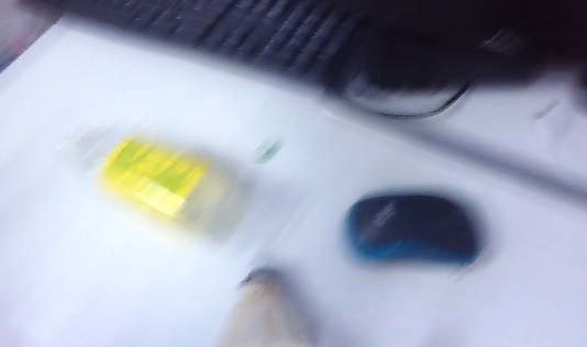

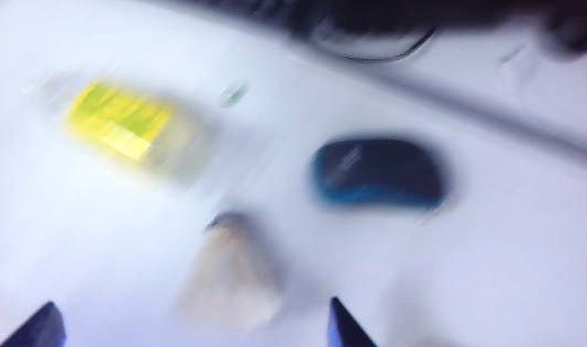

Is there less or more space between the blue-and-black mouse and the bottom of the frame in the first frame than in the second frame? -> less
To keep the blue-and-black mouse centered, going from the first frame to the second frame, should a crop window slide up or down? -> up
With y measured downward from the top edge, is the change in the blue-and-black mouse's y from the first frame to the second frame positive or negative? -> negative
